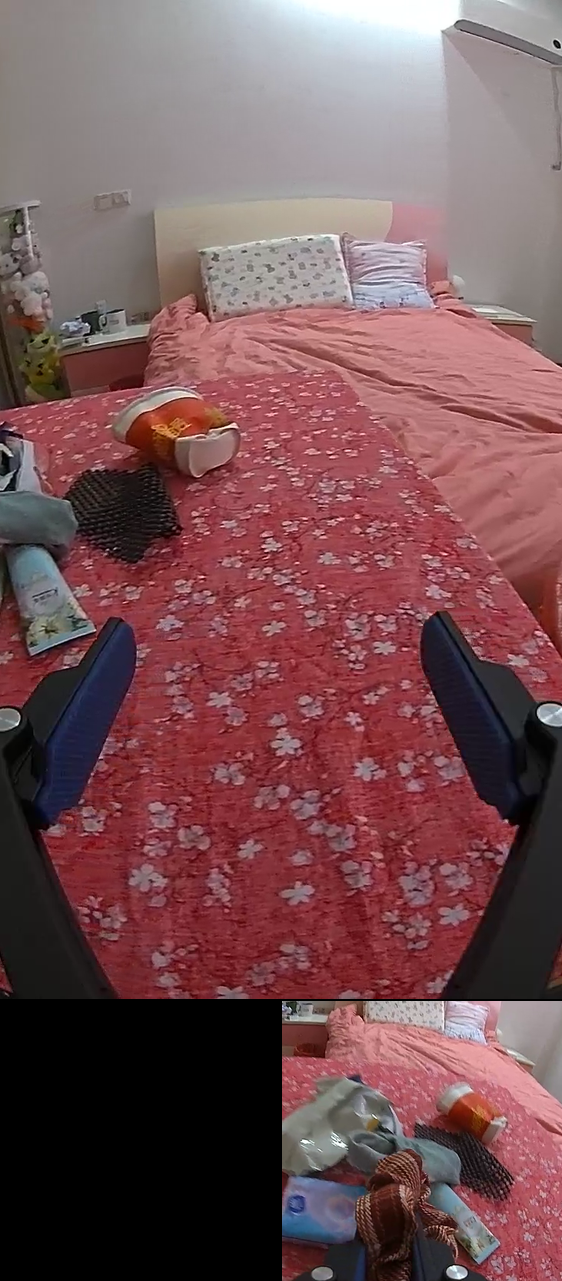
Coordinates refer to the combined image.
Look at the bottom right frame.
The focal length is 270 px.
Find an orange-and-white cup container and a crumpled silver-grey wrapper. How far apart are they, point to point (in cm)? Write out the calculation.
Orange-and-white cup container: pixel (471, 1113), depth ≈ 31.9 cm
Crumpled silver-grey wrapper: pixel (308, 1126), depth ≈ 22.2 cm
Difference across the image ≈ 17.3 cm
Depth difference = 31.9 − 22.2 = 9.7 cm
Total distance = √(difference across the image² + depth difference²) = √(17.3² + 9.7²) = 19.8 cm
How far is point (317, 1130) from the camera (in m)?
0.228
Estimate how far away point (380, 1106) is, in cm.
26.0
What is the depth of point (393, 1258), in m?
0.097
